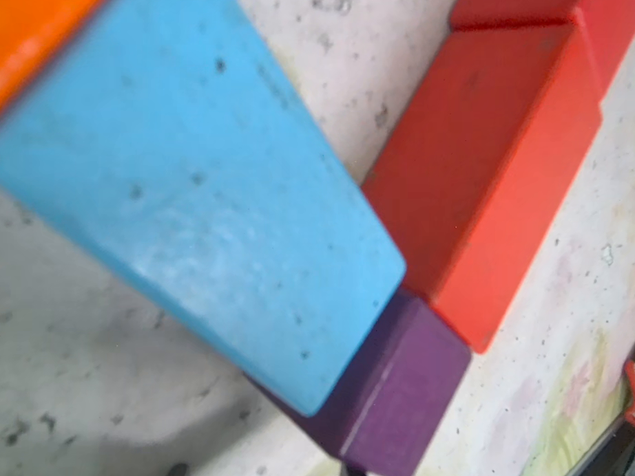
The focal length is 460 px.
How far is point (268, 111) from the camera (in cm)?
5.9
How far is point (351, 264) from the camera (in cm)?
7.3
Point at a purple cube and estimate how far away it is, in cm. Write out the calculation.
Pixel: (373, 424)
Edge pixels: (331, 454), (455, 334)
Apparent size = sqrt((455 - 331)^2 + (454 - 334)^2) = 173 px
Physical size ≈ 3.2 cm
Depth = focal length * physical size / apparent size = 460 * 3.2 / 173 = 8.5 cm
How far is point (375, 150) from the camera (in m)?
0.108
